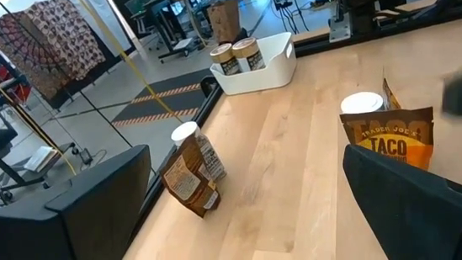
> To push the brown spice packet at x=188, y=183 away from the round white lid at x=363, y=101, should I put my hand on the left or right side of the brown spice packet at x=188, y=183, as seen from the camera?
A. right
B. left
A.
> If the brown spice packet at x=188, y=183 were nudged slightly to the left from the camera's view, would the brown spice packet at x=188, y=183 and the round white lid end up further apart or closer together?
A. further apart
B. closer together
A.
